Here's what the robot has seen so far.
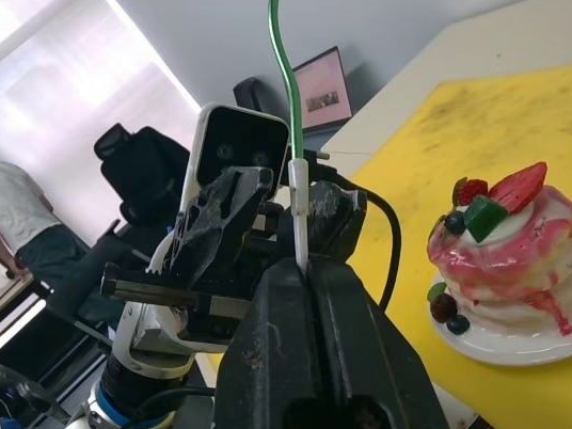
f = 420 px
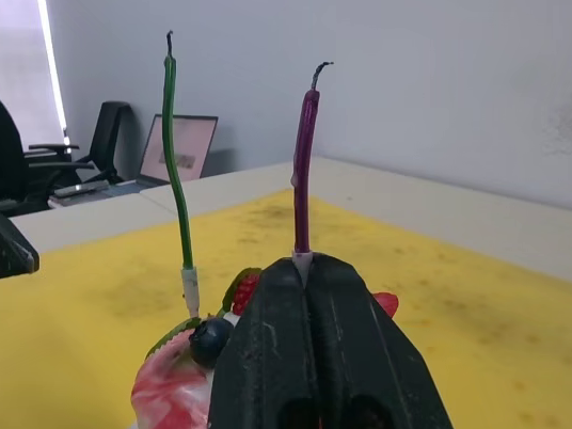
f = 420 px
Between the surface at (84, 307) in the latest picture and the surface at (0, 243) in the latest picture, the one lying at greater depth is the surface at (84, 307) in the latest picture.
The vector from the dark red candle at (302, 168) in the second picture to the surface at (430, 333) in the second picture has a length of 21.2 centimetres.
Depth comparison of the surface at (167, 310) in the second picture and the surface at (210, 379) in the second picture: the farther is the surface at (167, 310) in the second picture.
